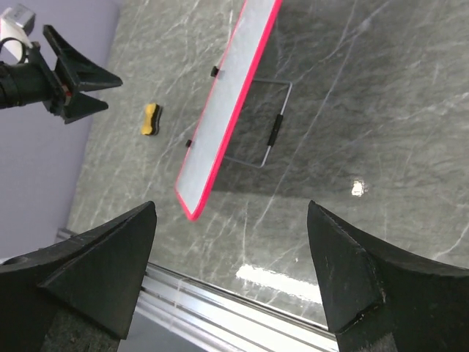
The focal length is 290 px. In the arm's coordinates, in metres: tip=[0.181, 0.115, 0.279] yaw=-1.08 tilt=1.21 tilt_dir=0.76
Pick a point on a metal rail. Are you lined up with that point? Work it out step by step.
Metal rail: pixel (220, 308)
Where the gripper would land if lowered vertically: (362, 231)
Gap right in the image ≈ -0.227 m
Gap up in the image ≈ -0.115 m
Image right, in the arm's axes = (cos(yaw), sin(yaw)) = (cos(-1.08), sin(-1.08)) = (0.471, -0.882)
Image up, in the arm's axes = (-sin(yaw), cos(yaw)) = (0.882, 0.471)
Move = gap right × image right + gap up × image up = -0.227 × (0.471, -0.882) + (-0.115) × (0.882, 0.471) = (-0.208, 0.146) m
New position = tip + move = (0.181, 0.115) + (-0.208, 0.146) = (-0.027, 0.261) m
Distance to move = √((-0.208)² + 0.146²) = 0.254 m
Lined up (within 0.02 m)? 0.254 ≥ 0.02, so no
